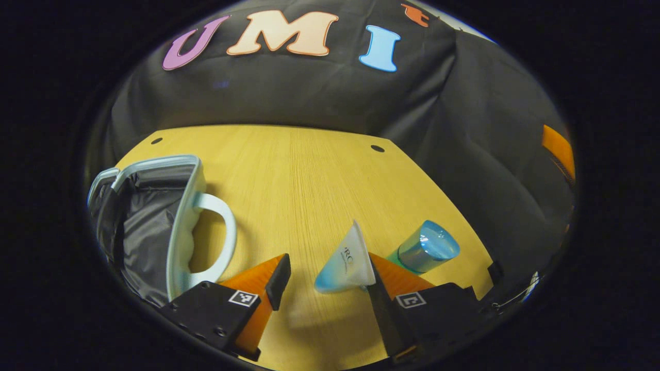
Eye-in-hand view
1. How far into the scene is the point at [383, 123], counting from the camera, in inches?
about 25 inches
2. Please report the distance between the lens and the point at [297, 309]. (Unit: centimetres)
about 14 centimetres
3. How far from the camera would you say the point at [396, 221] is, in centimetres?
about 28 centimetres
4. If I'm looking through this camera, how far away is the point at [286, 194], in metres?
about 0.29 metres
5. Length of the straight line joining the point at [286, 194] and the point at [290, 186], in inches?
about 1 inch
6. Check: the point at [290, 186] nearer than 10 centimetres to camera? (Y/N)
N
